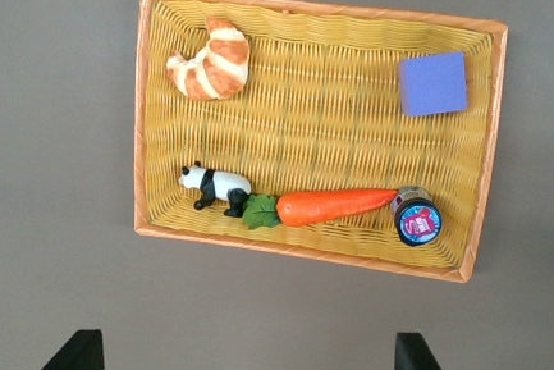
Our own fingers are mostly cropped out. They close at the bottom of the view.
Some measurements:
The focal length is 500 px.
what in-plane offset gets the end effector aligned with the croissant in the wrist cam view
Answer in metres. Format: JSON Use signs: + is right and down. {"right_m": -0.064, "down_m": -0.141}
What is the projected distance from the fingertips to the croissant along the approach direction? Answer in metres. Format: JSON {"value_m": 0.410}
